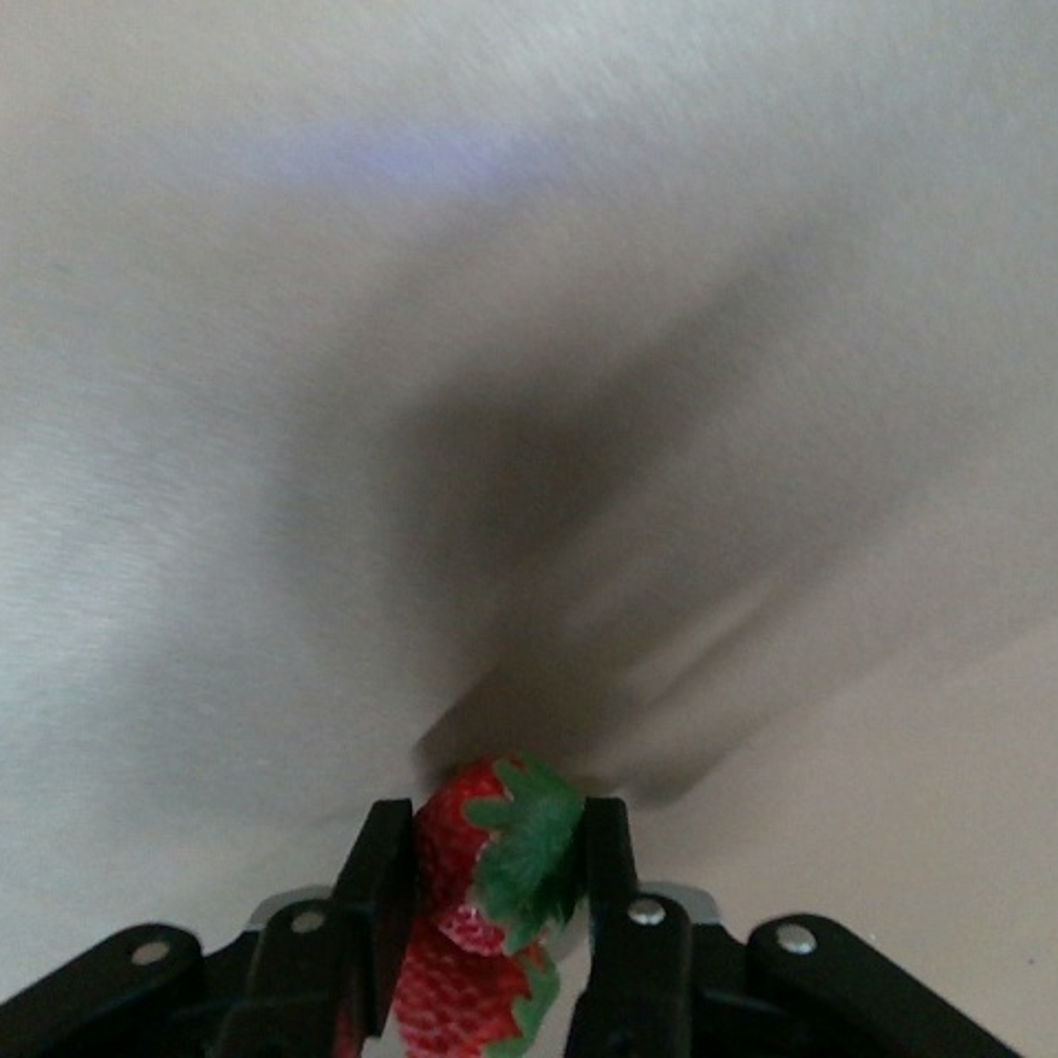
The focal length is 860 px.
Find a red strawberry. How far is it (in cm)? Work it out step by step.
Pixel: (497, 827)
Edge pixels: (500, 759), (500, 951)
Size in pixels = 951 - 759 = 192 px
Real size ≈ 3.2 cm
Depth = focal length * real size / size in pixels = 860 * 3.2 / 192 = 14.3 cm
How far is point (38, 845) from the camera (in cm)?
16.7
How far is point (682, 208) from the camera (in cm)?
12.3
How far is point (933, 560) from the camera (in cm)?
14.9
